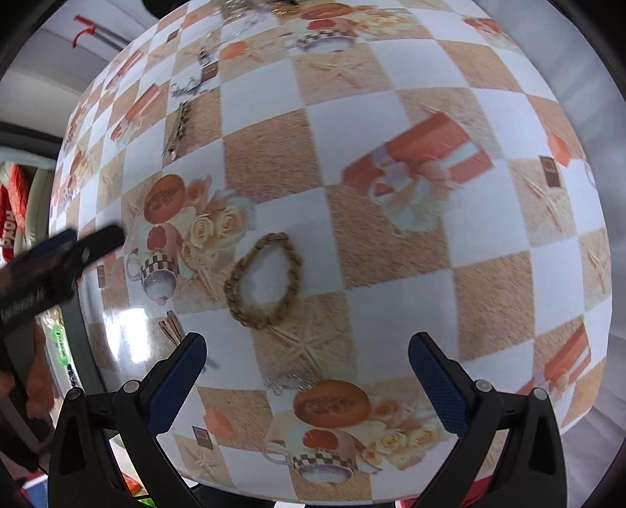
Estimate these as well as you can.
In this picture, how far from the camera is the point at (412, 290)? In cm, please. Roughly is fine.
13 cm

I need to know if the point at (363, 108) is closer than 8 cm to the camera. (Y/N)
N

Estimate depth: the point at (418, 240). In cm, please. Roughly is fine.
13 cm

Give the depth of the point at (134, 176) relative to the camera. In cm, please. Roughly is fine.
18 cm

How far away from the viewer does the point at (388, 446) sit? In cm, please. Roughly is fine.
13 cm

